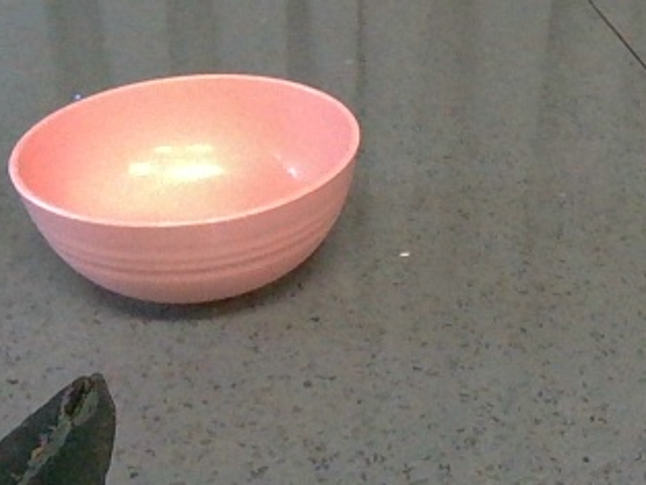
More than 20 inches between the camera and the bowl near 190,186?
No
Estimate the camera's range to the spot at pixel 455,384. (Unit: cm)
28.7 centimeters
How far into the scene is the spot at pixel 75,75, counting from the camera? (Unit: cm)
55.2 centimeters
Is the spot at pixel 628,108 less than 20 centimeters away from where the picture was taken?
No
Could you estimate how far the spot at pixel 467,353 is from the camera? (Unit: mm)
301 millimeters
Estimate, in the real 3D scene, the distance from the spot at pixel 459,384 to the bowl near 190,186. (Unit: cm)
16.8 centimeters
